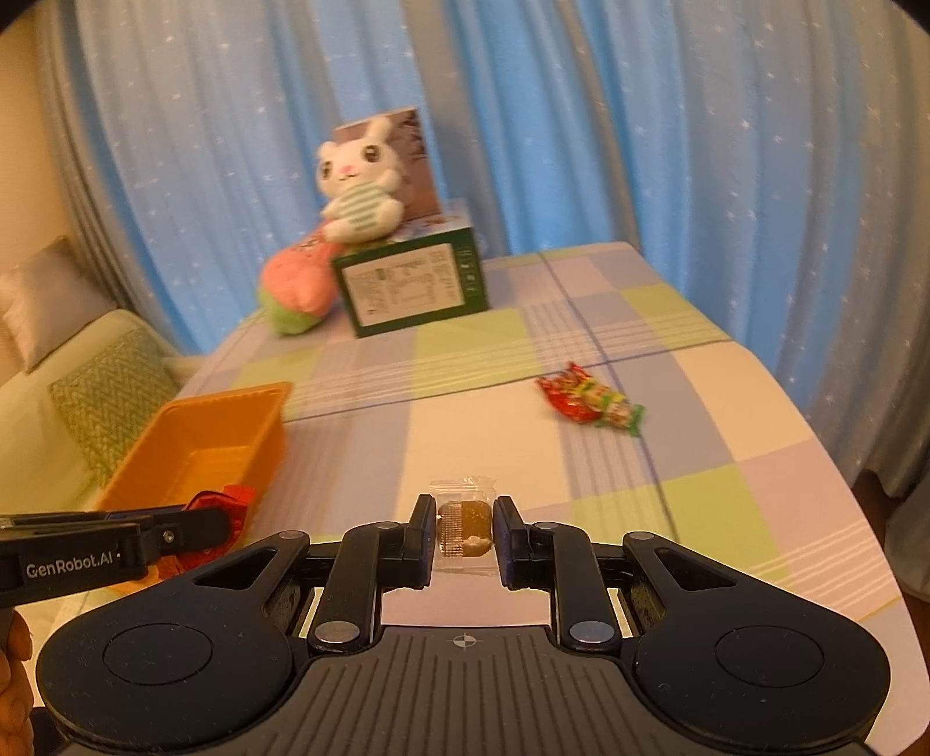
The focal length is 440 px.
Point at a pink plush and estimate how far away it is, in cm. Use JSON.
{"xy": [298, 279], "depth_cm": 63.7}
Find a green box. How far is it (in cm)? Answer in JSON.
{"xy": [414, 277], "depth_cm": 58.3}
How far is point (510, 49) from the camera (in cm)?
62.9
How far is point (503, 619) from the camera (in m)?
0.27
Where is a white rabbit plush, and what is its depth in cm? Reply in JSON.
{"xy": [360, 171], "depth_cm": 53.5}
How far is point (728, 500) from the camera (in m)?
0.29
